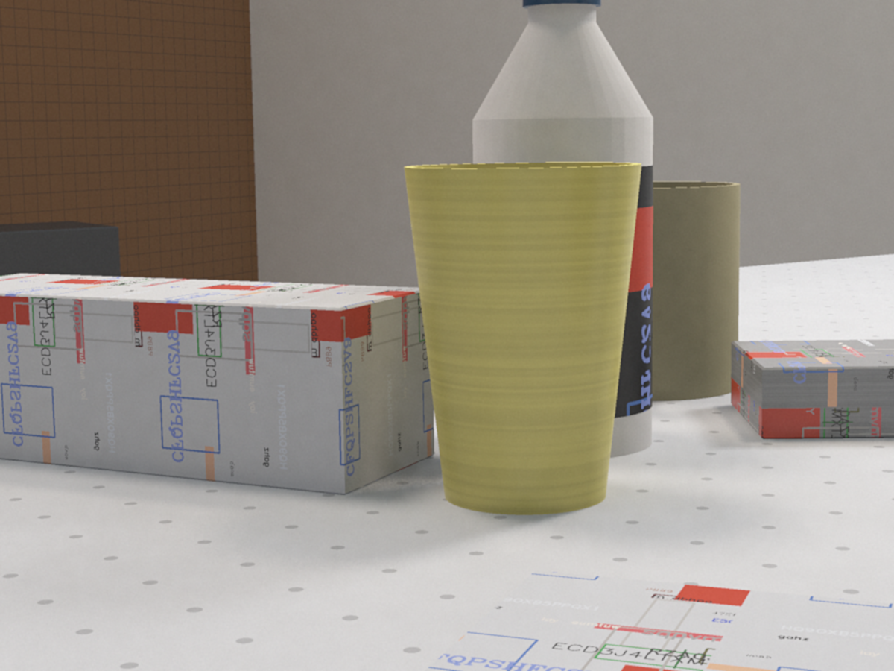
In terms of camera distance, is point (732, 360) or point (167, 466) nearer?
point (167, 466)

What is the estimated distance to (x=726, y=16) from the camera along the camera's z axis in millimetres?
4106

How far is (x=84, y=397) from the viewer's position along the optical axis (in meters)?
0.562

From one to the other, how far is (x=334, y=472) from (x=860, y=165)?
366.5 cm

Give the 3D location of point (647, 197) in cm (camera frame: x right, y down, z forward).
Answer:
(7.6, -5.2, 57.4)

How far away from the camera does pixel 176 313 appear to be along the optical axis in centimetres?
53.9

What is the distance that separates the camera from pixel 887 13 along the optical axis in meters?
3.889

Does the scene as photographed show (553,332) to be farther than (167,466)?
No

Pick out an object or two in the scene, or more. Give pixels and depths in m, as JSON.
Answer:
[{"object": "cup", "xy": [524, 325], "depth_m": 0.474}]

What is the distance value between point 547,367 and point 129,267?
13.543 ft

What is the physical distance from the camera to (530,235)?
1.532 ft

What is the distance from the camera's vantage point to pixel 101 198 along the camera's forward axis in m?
4.368

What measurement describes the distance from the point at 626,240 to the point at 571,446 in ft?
0.226

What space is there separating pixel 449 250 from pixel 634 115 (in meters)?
0.122

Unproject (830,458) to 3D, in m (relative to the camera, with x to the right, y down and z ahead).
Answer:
(0.143, 0.046, 0.564)

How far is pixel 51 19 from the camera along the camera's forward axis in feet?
13.645

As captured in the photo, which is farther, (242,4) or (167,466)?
(242,4)

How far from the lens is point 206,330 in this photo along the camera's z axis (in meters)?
0.534
